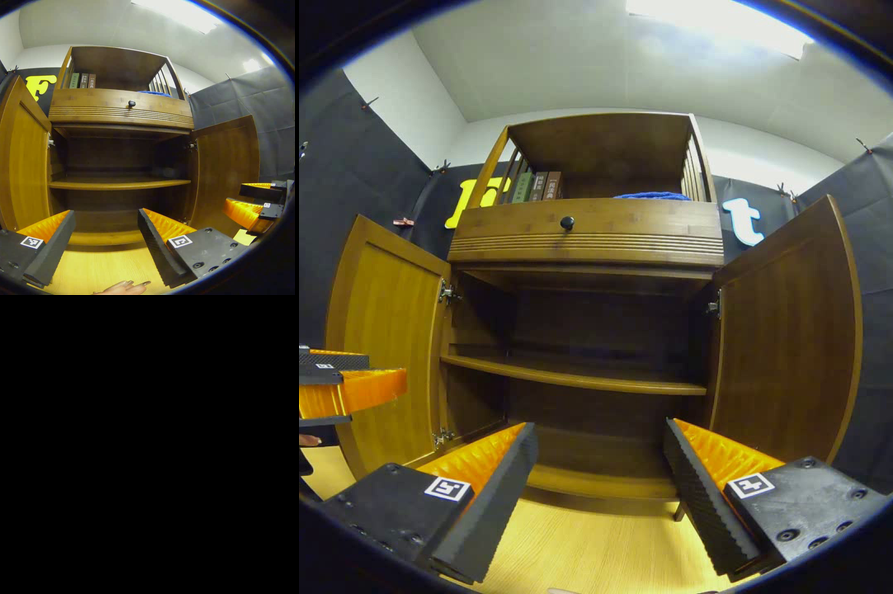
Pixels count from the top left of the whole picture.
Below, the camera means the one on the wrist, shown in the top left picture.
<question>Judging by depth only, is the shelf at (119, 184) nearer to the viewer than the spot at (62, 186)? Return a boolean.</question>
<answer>False</answer>
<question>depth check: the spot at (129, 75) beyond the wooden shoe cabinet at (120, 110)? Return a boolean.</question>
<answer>True</answer>
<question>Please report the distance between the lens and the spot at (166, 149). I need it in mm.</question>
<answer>Around 748 millimeters.</answer>
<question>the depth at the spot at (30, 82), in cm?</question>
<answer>60.3 centimeters or so.</answer>
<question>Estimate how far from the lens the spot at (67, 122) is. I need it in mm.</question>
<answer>That's 360 millimeters.</answer>
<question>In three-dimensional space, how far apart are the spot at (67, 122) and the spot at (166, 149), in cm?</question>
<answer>Around 54.5 centimeters.</answer>
